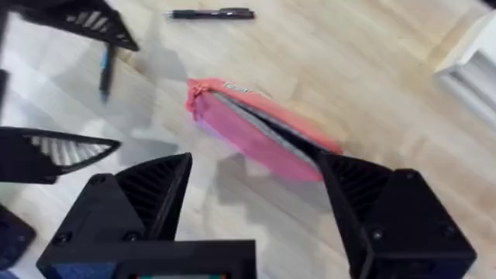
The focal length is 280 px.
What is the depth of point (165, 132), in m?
0.444
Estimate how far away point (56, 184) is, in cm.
44.1
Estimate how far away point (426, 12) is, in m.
0.447
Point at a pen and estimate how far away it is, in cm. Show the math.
Location: (228, 12)
Edge pixels: (166, 13), (254, 13)
Size in pixels = 254 − 166 = 88 px
Physical size ≈ 13.9 cm
Depth = focal length × physical size / size in pixels = 280 × 13.9 / 88 = 44.2 cm
